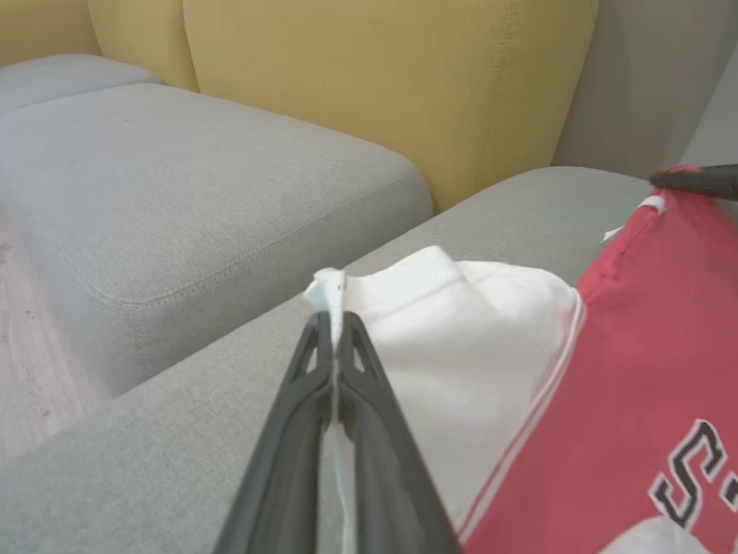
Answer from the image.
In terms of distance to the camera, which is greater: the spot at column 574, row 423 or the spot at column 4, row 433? the spot at column 4, row 433
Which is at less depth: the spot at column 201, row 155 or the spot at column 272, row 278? the spot at column 272, row 278
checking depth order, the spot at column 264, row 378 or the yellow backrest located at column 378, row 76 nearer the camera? the spot at column 264, row 378
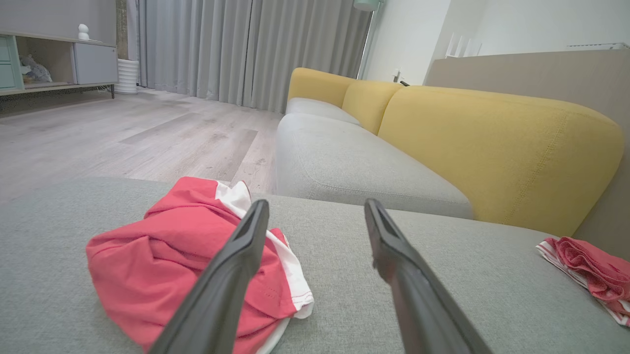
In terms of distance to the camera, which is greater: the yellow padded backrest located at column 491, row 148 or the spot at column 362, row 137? the spot at column 362, row 137
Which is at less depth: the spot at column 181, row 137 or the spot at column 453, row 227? the spot at column 453, row 227
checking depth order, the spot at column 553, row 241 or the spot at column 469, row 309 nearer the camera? the spot at column 469, row 309
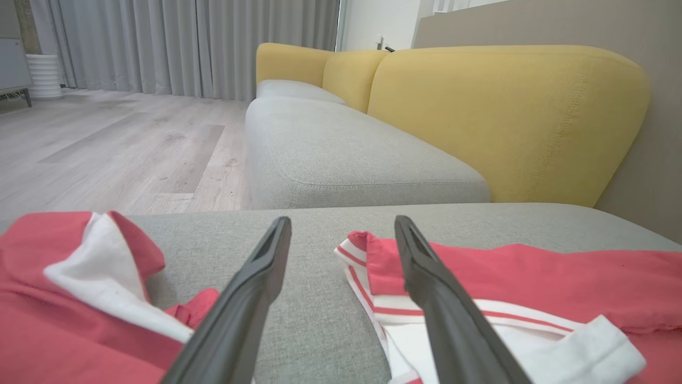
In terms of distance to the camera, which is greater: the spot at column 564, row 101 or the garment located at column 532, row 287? the spot at column 564, row 101
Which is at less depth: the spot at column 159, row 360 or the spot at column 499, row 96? the spot at column 159, row 360
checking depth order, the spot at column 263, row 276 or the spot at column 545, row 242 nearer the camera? the spot at column 263, row 276
